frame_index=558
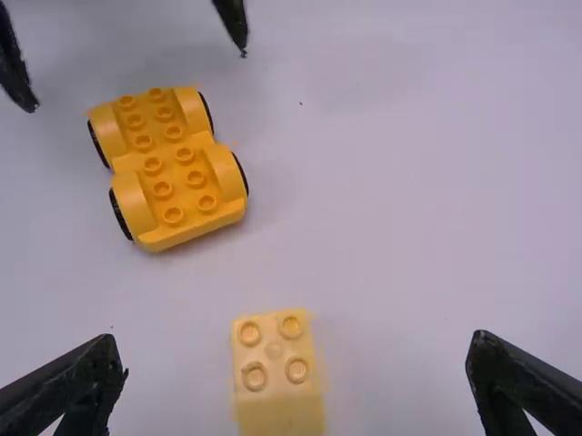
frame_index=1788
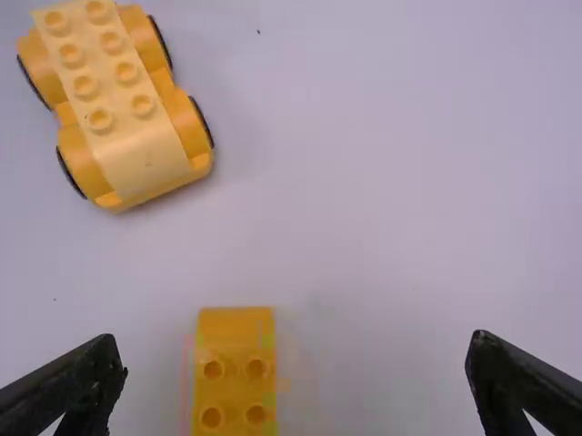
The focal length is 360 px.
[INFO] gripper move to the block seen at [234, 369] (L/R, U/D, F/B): Left by 2 centimetres, down by 3 centimetres and forward by 2 centimetres
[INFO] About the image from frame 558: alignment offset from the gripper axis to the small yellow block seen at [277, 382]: Left by 1 centimetre and down by 3 centimetres
